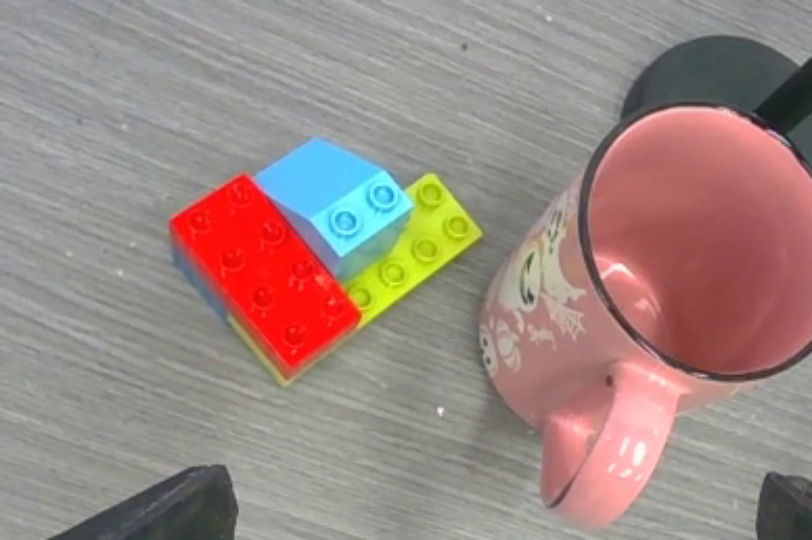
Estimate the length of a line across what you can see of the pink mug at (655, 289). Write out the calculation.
Physical size ~ 13.1 cm
Opposite edges: (515, 410), (803, 164)
Size in pixels = sqrt((803 - 515)**2 + (410 - 164)**2) = 379 px
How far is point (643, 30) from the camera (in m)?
0.416
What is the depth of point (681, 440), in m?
0.374
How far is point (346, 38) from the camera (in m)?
0.372
